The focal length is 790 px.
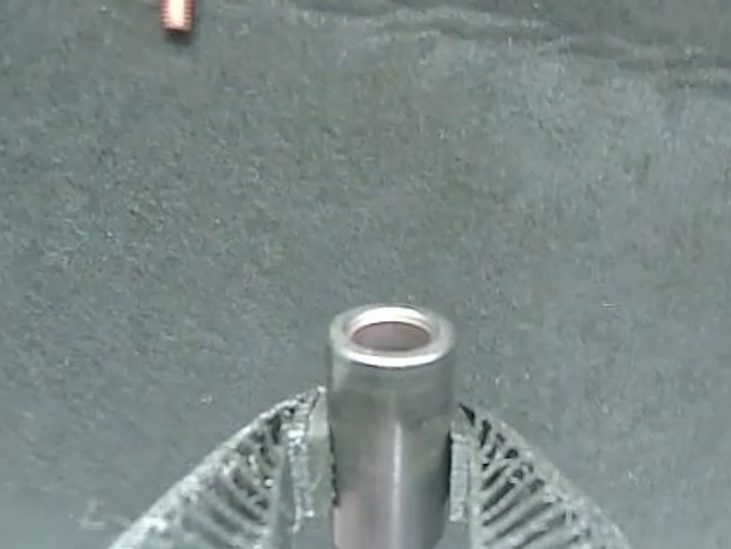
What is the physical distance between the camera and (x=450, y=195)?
0.241m

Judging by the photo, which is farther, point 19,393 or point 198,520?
point 19,393

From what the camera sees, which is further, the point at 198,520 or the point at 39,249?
the point at 39,249

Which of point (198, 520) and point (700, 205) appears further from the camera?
point (700, 205)

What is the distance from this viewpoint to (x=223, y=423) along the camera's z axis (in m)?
0.250

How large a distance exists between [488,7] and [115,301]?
0.146 metres

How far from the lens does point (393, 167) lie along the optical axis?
0.796 feet

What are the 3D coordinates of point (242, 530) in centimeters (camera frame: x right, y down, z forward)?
(-1.5, 3.1, 9.7)

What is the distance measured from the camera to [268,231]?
0.248 metres

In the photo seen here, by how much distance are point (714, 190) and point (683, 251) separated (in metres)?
0.020

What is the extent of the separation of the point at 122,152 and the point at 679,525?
0.207m

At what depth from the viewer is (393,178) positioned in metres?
0.243

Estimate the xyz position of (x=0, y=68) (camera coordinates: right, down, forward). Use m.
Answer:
(-0.115, -0.065, 0.259)

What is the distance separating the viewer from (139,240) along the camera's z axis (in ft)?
0.836

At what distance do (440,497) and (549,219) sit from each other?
0.134 metres

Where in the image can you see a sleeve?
(391,351)

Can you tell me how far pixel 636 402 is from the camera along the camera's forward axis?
0.771 feet

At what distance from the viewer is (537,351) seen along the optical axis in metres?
0.238
